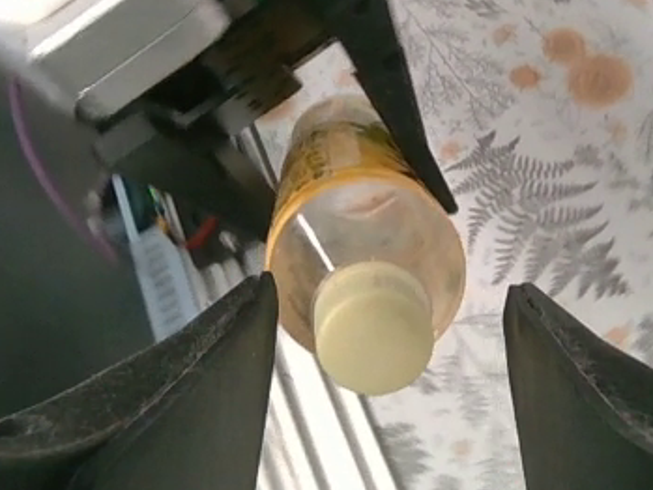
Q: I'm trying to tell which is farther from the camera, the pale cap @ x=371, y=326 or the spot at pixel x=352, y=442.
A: spot at pixel x=352, y=442
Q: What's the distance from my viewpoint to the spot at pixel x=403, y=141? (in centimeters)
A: 27
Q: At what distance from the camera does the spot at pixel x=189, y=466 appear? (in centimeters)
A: 9
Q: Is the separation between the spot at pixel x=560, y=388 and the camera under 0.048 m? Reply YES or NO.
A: NO
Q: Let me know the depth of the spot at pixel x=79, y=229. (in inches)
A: 26
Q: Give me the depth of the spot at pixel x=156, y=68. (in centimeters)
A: 18
